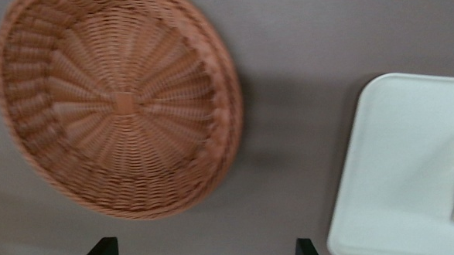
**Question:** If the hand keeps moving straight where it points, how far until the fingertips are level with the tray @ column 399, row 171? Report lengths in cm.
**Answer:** 21.8 cm

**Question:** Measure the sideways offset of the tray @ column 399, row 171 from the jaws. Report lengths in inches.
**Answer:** 9.0 in to the right

